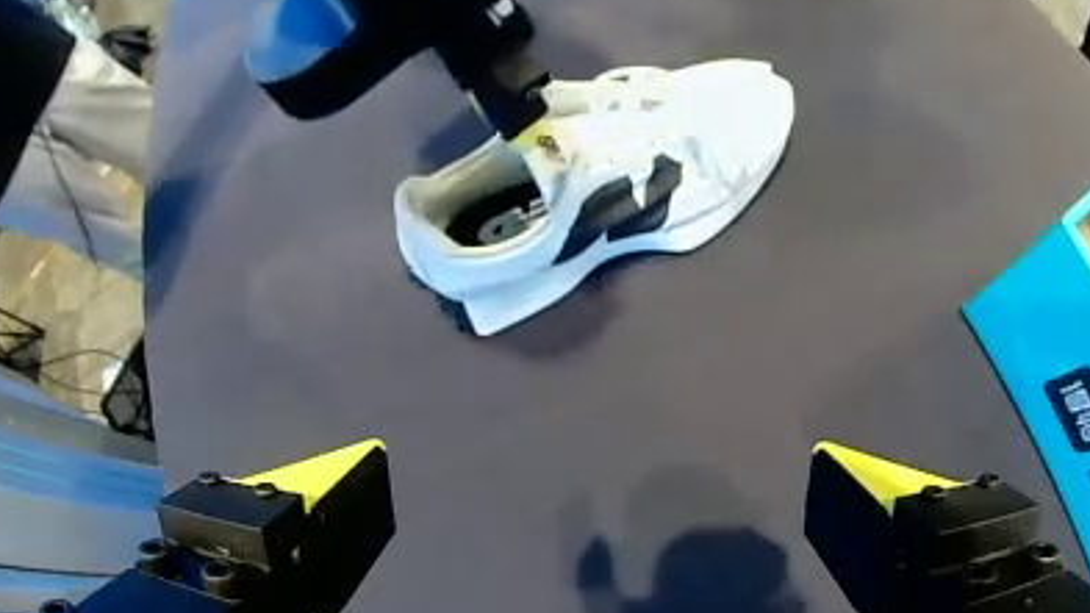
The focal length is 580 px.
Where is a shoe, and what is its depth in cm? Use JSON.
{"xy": [647, 162], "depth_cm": 35.0}
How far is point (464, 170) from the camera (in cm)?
36.3
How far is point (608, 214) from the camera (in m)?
0.35
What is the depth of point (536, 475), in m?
0.35
